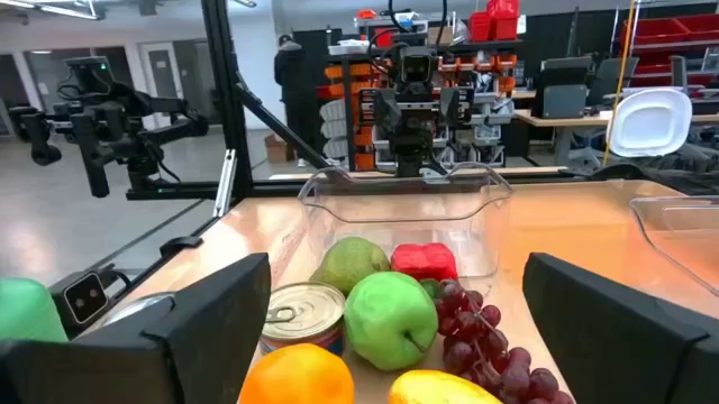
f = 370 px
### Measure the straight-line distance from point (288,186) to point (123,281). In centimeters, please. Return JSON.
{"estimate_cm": 36.4}

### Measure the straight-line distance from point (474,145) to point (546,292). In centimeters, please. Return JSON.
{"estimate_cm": 234.7}

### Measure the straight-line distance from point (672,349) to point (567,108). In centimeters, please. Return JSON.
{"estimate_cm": 243.4}

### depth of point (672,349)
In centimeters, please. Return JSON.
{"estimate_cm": 6.0}

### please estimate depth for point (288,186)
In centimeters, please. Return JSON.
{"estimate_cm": 79.2}

